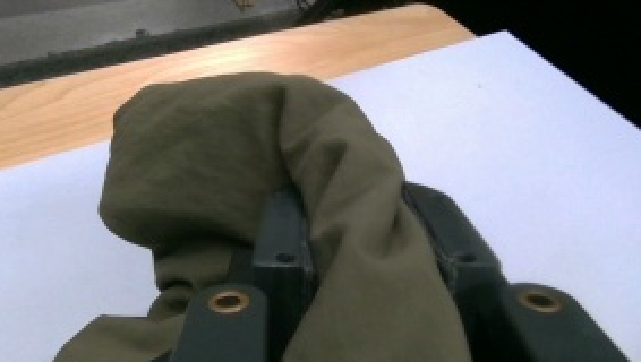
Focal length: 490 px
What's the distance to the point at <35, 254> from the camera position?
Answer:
238 millimeters
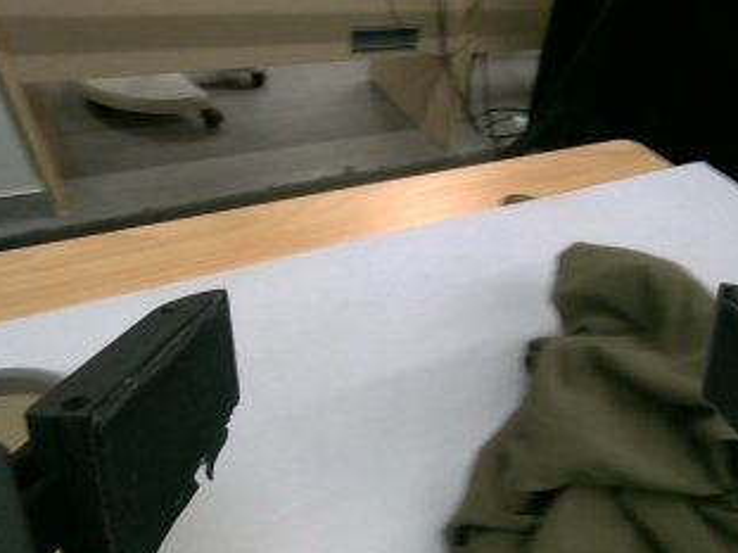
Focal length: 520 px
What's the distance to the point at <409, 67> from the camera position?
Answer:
1783 millimeters
